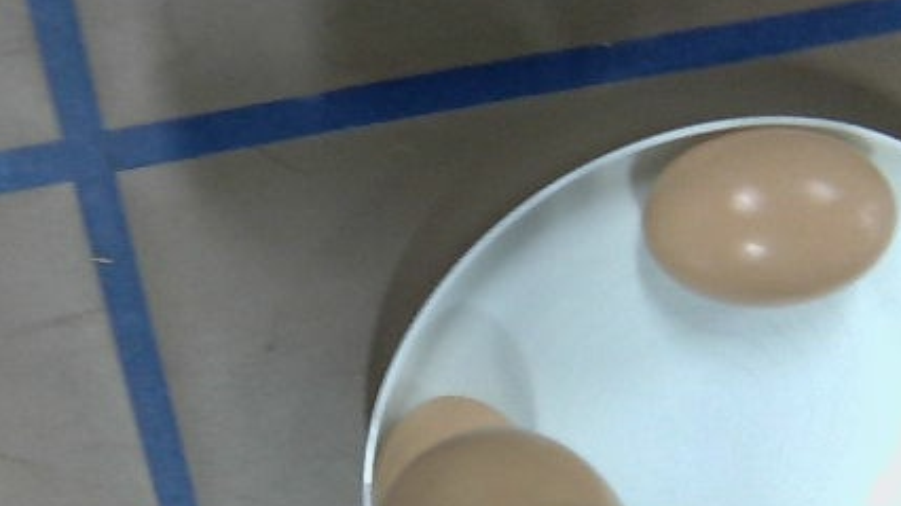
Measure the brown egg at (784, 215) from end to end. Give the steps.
Actual size ≈ 5.7 cm
Edges: (646, 215), (895, 215)
Apparent size = 895 − 646 = 249 px
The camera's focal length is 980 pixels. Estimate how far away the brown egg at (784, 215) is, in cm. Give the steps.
Depth = focal length × actual size ÷ apparent size = 980 × 5.7 ÷ 249 = 22.4 cm
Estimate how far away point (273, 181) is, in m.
0.234
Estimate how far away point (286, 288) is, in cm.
24.4
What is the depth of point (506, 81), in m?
0.233
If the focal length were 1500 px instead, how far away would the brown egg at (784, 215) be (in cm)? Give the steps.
Depth = focal length × actual size ÷ apparent size = 1500 × 5.7 ÷ 249 = 34.3 cm
